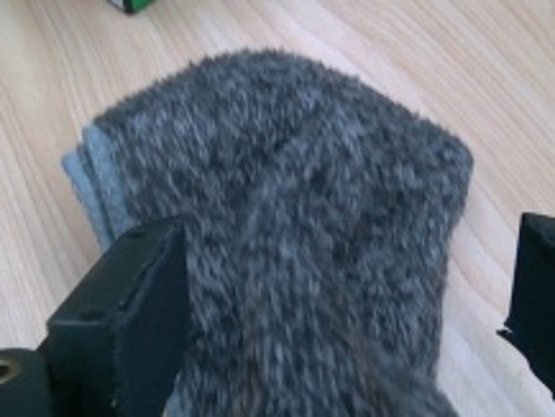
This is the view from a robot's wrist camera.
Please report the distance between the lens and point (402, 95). Estimated at 226mm.
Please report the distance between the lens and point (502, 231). Estimated at 201mm.
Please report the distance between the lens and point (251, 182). Estimated at 155mm.
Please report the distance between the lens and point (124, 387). Estimated at 70mm.
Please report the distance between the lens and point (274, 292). Estimated at 121mm.
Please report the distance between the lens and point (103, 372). Estimated at 68mm.
